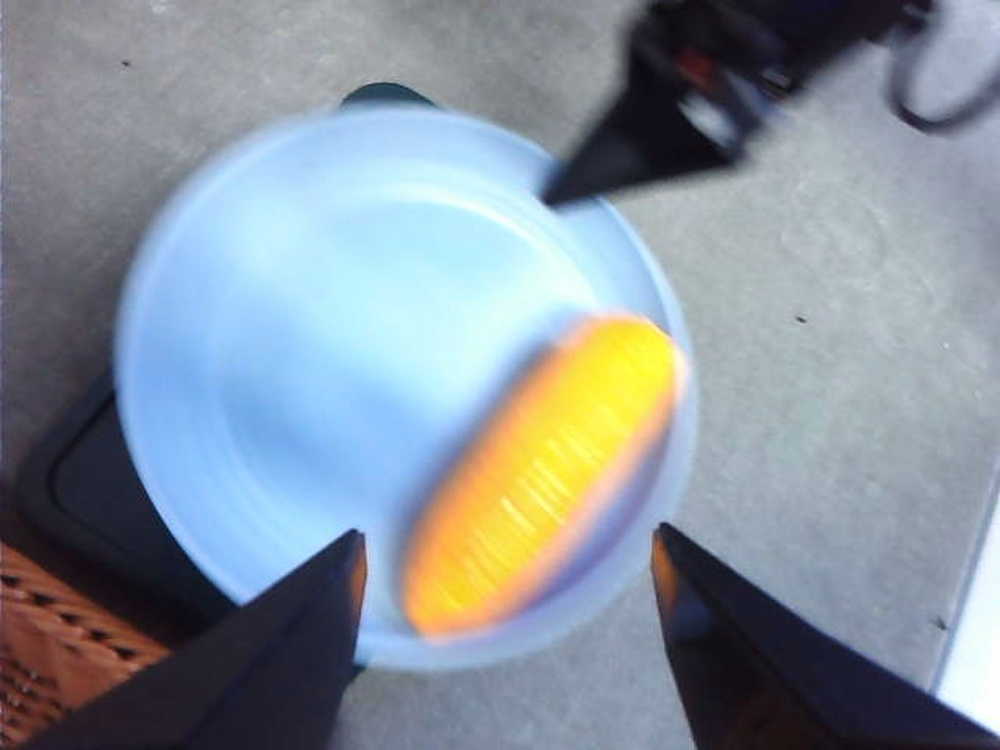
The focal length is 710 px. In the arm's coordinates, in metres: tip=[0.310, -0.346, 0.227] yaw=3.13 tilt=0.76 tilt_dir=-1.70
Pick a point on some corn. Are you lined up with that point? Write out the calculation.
Corn: pixel (539, 471)
Where the gripper would land if lowered straight down: (474, 608)
Offset right in the image ≈ 0.023 m
Offset up in the image ≈ 0.047 m
Image right, in the arm's axes = (cos(yaw), sin(yaw)) = (cos(3.13), sin(3.13)) = (-1.000, 0.012)
Image up, in the arm's axes = (-sin(yaw), cos(yaw)) = (-0.012, -1.000)
Move = offset right * image right + offset up * image up = 0.023 * (-1.000, 0.012) + 0.047 * (-0.012, -1.000) = (-0.024, -0.047) m
New position = tip + move = (0.310, -0.346) + (-0.024, -0.047) = (0.286, -0.393) m
Distance to move = sqrt((-0.024)^2 + (-0.047)^2) = 0.053 m
Lined up (within 0.02 m)? 0.053 >= 0.02, so no
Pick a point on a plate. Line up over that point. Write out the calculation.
Plate: pixel (314, 328)
Where the gripper would land if lowered straight down: (474, 608)
Offset right in the image ≈ -0.063 m
Offset up in the image ≈ 0.102 m
Image right, in the arm's axes = (cos(yaw), sin(yaw)) = (cos(3.13), sin(3.13)) = (-1.000, 0.012)
Image up, in the arm's axes = (-sin(yaw), cos(yaw)) = (-0.012, -1.000)
Move = offset right * image right + offset up * image up = -0.063 * (-1.000, 0.012) + 0.102 * (-0.012, -1.000) = (0.062, -0.103) m
New position = tip + move = (0.310, -0.346) + (0.062, -0.103) = (0.372, -0.449) m
Distance to move = sqrt(0.062^2 + (-0.103)^2) = 0.120 m
Lined up before moving (within 0.02 m)? 0.120 >= 0.02, so no
